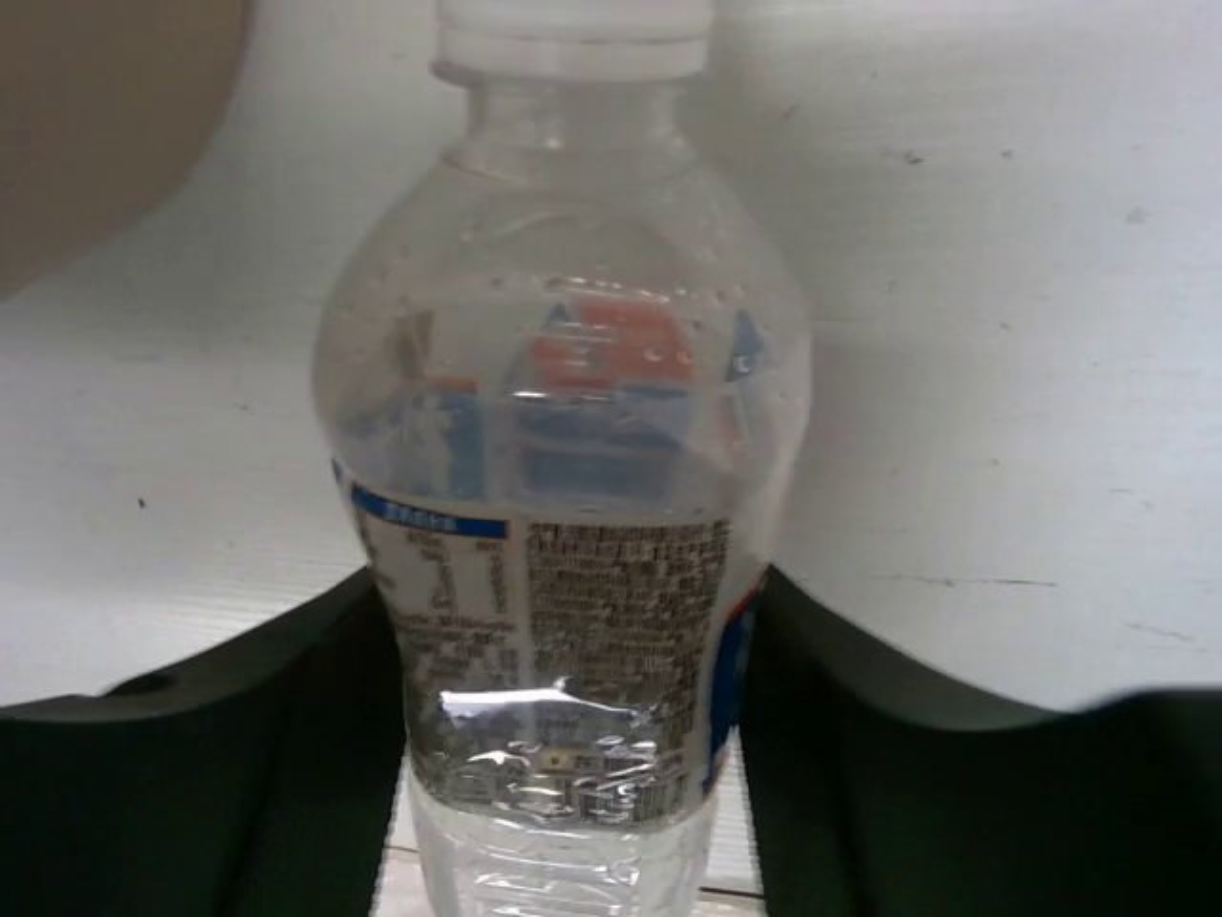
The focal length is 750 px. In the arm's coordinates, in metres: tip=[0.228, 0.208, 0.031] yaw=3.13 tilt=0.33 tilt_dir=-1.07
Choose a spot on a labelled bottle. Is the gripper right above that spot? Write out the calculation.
Labelled bottle: pixel (562, 352)
Where the gripper would land: (579, 553)
Error right in the picture ≈ 0.002 m
Error up in the picture ≈ 0.051 m
Picture right, in the arm's axes = (cos(yaw), sin(yaw)) = (cos(3.13), sin(3.13)) = (-1.000, 0.012)
Picture up, in the arm's axes = (-sin(yaw), cos(yaw)) = (-0.012, -1.000)
Move = error right × picture right + error up × picture up = 0.002 × (-1.000, 0.012) + 0.051 × (-0.012, -1.000) = (-0.003, -0.051) m
Target = tip + move = (0.228, 0.208) + (-0.003, -0.051) = (0.225, 0.157) m
Length of the move = √((-0.003)² + (-0.051)²) = 0.051 m
Lined up (within 0.02 m)? 0.051 ≥ 0.02, so no
